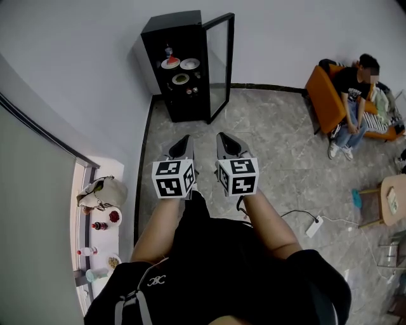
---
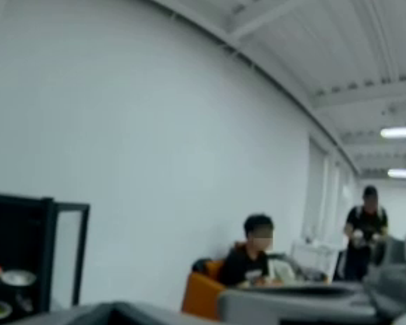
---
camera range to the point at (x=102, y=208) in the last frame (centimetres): 117.5
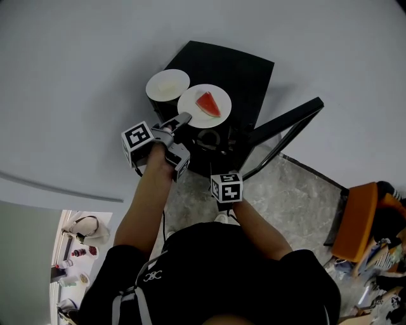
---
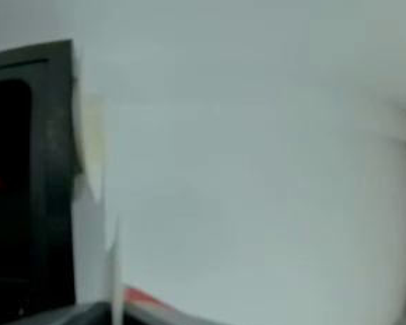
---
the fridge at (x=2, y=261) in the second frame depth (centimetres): 62.6
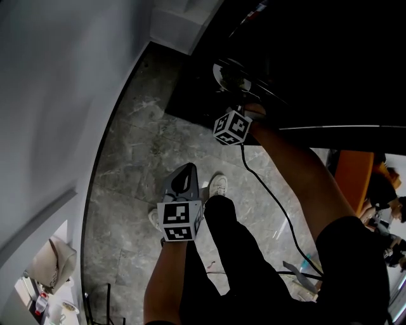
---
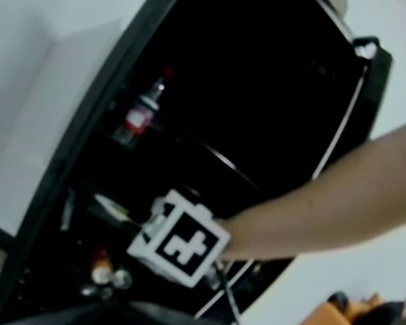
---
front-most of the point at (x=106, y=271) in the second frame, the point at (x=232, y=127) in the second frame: point at (x=106, y=271) in the second frame
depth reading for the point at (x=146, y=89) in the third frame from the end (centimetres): 58.4
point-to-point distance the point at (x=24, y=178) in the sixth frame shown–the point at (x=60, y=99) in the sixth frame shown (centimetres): 28.8
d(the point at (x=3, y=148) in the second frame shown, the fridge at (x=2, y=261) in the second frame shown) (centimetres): 62.4
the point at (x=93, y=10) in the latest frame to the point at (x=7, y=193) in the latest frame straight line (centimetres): 67.6
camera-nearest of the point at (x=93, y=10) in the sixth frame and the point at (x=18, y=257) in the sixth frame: point at (x=18, y=257) in the sixth frame
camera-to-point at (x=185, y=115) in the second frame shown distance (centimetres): 174.2
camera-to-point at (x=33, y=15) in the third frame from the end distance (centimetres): 32.0
